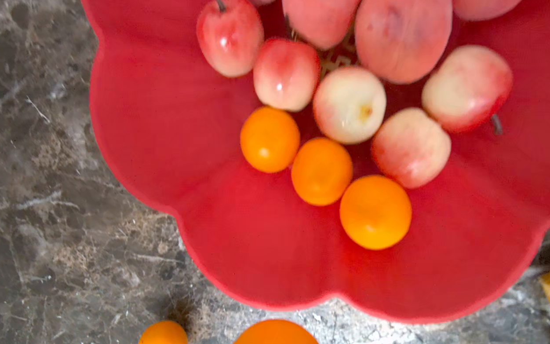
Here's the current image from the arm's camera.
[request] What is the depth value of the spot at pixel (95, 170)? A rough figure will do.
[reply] 22 centimetres
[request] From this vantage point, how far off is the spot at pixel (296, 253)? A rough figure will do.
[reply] 15 centimetres
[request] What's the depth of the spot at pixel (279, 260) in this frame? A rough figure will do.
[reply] 15 centimetres
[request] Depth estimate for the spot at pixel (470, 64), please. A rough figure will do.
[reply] 13 centimetres
